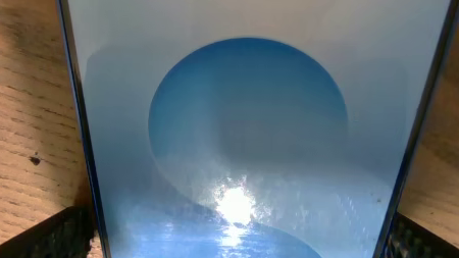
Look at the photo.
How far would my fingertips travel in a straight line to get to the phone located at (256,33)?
57 millimetres.
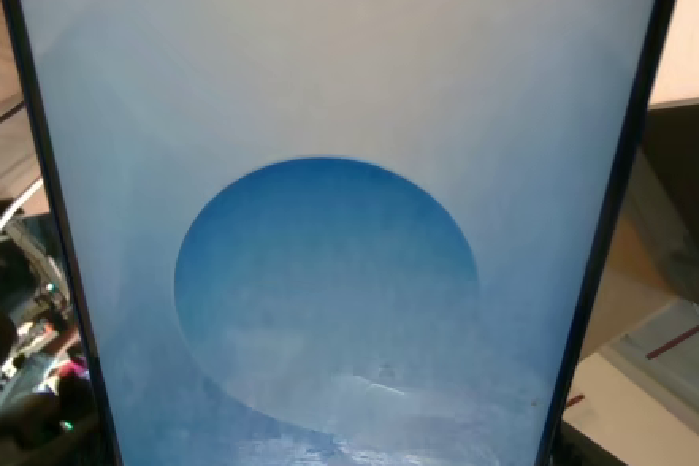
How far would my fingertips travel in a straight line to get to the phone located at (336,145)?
56 millimetres.
